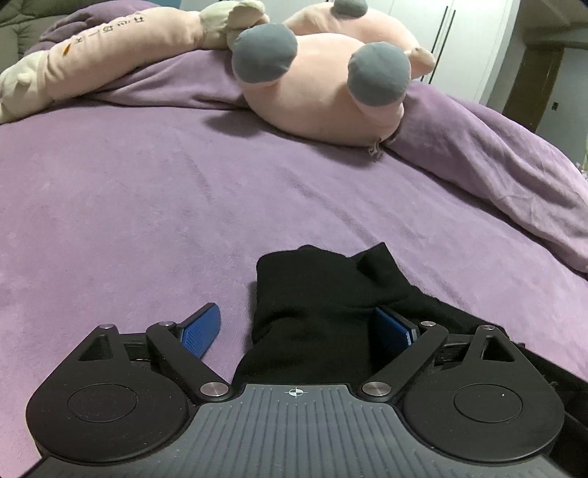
The camera's distance to the bare purple bed at 146,205 comes out to 20.0 centimetres.
From the look of it, the pink stuffed toy at 323,96 is 36.2 centimetres from the camera.
The camera's distance to the black garment at 315,294 comes out to 13.1 centimetres.
The range from the camera to pixel 462,77 is 140.2 centimetres.
Between pixel 205,217 and pixel 382,57, the one closer to the camera is pixel 205,217.
Measured point to point, the bare purple bed at 146,205 and pixel 382,57 are 33.3 centimetres apart.
From the viewpoint of this photo, pixel 282,82 is 36.9 centimetres away.
The distance between the lens and pixel 160,242 is 17.5 centimetres.
